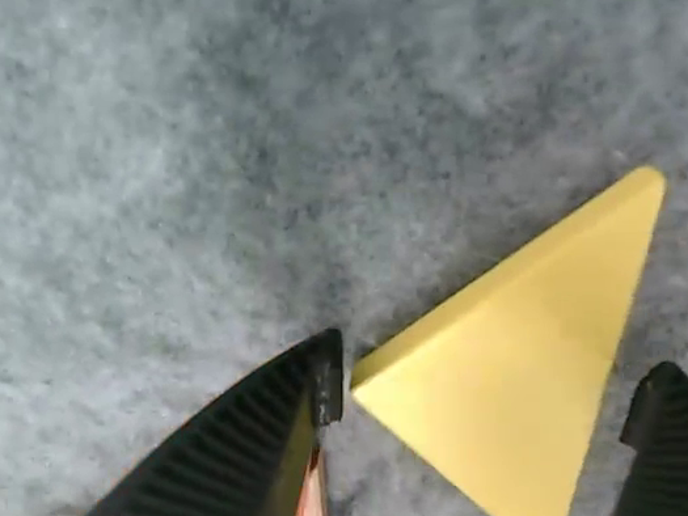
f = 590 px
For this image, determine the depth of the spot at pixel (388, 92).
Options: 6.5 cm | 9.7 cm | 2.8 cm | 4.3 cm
9.7 cm
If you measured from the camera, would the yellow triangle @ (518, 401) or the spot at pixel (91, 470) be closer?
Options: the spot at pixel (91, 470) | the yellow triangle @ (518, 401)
the yellow triangle @ (518, 401)
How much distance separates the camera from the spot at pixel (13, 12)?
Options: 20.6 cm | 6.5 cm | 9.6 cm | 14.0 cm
9.6 cm
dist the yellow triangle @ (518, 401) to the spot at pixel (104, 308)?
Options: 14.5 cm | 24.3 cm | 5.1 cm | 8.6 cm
8.6 cm
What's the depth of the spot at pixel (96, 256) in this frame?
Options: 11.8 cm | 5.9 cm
11.8 cm
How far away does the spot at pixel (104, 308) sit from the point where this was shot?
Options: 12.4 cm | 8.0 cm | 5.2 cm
12.4 cm
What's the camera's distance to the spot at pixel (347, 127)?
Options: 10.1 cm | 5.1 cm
10.1 cm
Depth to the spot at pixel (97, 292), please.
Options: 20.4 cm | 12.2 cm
12.2 cm
